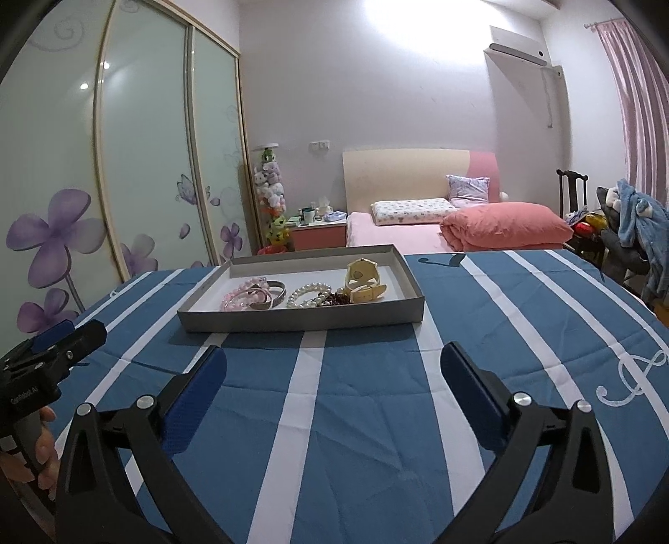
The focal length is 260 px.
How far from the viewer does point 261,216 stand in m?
2.397

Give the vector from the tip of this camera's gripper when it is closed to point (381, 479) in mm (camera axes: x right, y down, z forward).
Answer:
(31, 105, 2)

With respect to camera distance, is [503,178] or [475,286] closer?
[475,286]

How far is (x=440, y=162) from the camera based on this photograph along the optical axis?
2007 mm

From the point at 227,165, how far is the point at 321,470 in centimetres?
212.1

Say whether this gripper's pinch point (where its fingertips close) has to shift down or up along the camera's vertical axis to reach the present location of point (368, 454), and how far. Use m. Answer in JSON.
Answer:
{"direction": "down", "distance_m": 0.097}

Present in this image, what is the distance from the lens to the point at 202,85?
1.319 metres

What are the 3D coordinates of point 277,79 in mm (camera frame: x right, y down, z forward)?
(-524, -1782, 1872)

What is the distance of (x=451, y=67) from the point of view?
168.4 cm

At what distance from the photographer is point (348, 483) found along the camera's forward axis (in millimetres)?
132

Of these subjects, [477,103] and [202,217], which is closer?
[202,217]

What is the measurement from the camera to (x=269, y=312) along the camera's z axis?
29.5cm

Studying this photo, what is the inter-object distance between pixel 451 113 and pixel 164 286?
8.229 feet

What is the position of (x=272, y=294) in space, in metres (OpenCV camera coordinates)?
(-0.098, 0.036, 0.406)

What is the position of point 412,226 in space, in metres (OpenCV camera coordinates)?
(0.554, -0.321, 1.768)

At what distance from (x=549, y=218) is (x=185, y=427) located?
1.534 metres

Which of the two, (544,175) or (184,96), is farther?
(544,175)

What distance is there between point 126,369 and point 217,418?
0.574ft

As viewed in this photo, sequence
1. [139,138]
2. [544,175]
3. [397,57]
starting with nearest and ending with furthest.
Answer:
[139,138] < [397,57] < [544,175]

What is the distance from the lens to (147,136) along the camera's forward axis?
3.081ft

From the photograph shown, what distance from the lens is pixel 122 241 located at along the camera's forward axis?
0.849 meters

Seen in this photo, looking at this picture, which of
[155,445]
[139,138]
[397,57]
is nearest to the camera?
[155,445]

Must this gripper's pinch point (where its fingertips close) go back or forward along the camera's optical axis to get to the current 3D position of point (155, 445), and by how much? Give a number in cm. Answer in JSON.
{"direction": "back", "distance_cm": 8.7}

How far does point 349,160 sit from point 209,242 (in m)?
1.341

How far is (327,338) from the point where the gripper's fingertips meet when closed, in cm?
16.6

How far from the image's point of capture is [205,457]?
0.149m

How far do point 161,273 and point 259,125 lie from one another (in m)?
2.032
